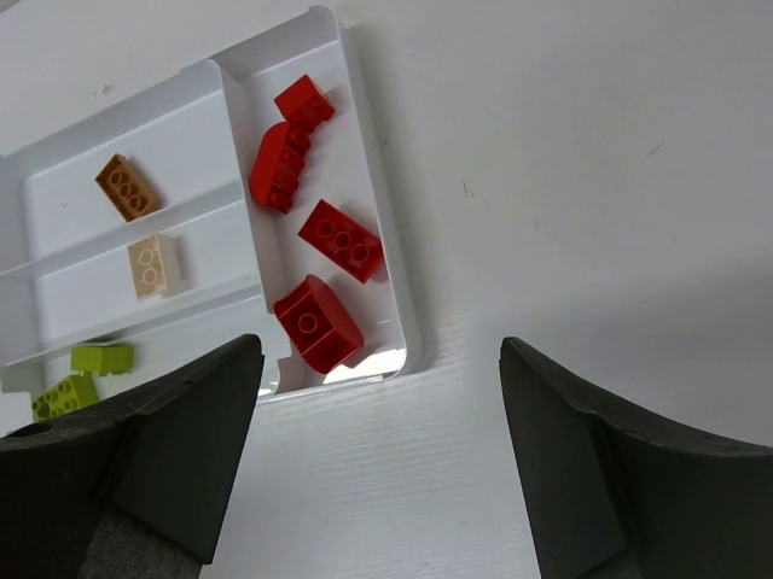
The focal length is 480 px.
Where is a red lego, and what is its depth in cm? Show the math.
Location: (333, 234)
Endpoints: (330, 258), (357, 222)
Size in pixels = sqrt((357 - 330)^2 + (258 - 222)^2) = 45 px
Physical size ≈ 3.1 cm
Depth = focal length * physical size / size in pixels = 480 * 3.1 / 45 = 33.1 cm
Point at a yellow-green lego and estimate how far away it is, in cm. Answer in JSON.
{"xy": [103, 361], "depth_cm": 37.0}
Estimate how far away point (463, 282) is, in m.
0.327
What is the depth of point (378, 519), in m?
0.329
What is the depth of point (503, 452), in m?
0.309
